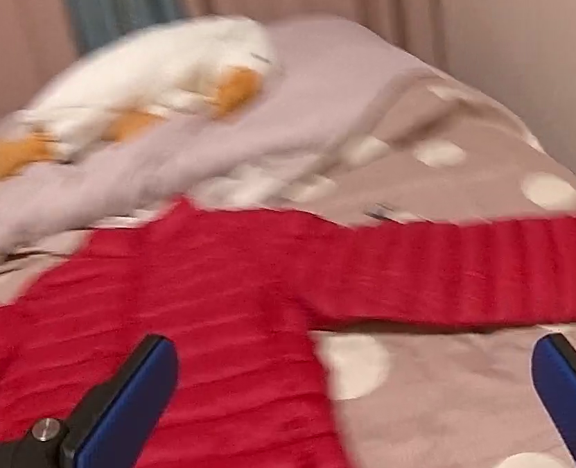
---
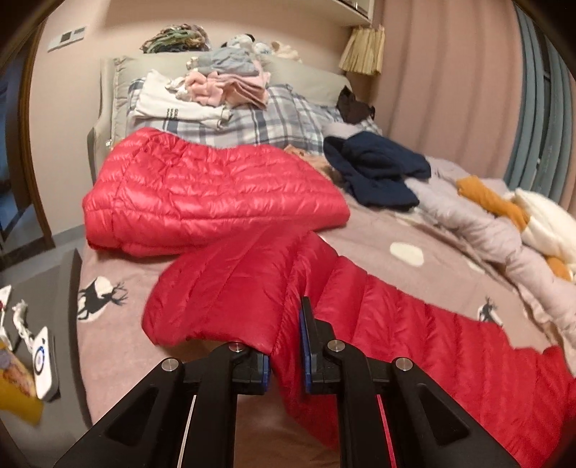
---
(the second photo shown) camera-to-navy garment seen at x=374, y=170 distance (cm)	54.2
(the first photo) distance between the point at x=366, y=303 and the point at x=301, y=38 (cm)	97.9
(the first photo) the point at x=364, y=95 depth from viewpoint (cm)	71.5
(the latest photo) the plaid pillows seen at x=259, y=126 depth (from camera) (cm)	63.0
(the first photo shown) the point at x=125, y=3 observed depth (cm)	124.8
